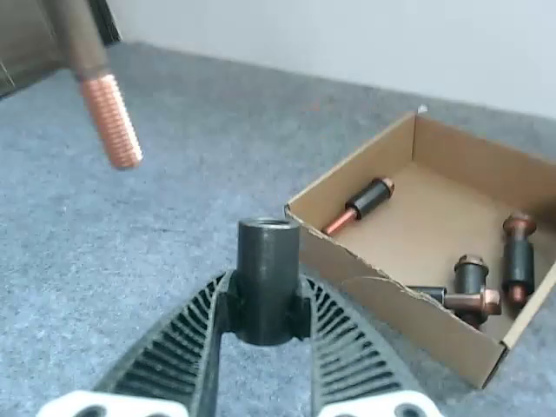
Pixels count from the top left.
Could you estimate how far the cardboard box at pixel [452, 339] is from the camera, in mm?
207 millimetres.
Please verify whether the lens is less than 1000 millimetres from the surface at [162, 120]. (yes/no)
Yes.
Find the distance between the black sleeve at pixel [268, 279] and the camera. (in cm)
11.2 centimetres.
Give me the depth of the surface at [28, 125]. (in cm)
50.7 centimetres.
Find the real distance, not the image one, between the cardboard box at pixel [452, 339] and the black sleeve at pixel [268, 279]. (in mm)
140 millimetres.
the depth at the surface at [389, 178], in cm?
34.8 centimetres.
